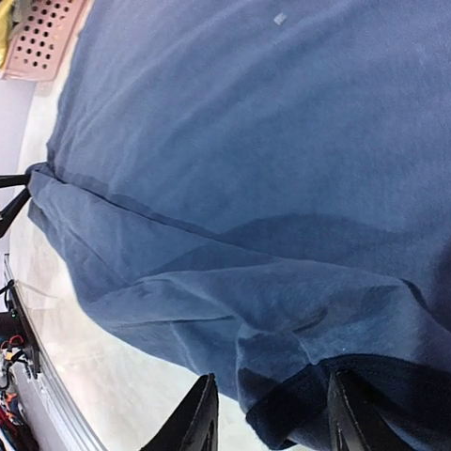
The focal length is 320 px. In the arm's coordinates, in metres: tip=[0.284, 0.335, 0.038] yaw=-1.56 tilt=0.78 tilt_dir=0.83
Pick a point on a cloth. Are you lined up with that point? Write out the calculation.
Cloth: pixel (271, 201)
Where the gripper would land, going straight down: (297, 374)
Offset right in the image ≈ -0.018 m
Offset up in the image ≈ 0.064 m
Image right, in the arm's axes = (cos(yaw), sin(yaw)) = (cos(-1.56), sin(-1.56)) = (0.011, -1.000)
Image up, in the arm's axes = (-sin(yaw), cos(yaw)) = (1.000, 0.011)
Move = offset right × image right + offset up × image up = -0.018 × (0.011, -1.000) + 0.064 × (1.000, 0.011) = (0.064, 0.019) m
New position = tip + move = (0.284, 0.335) + (0.064, 0.019) = (0.348, 0.354) m
Distance to move = √(0.064² + 0.019²) = 0.067 m
Lined up (within 0.02 m)? 0.067 ≥ 0.02, so no
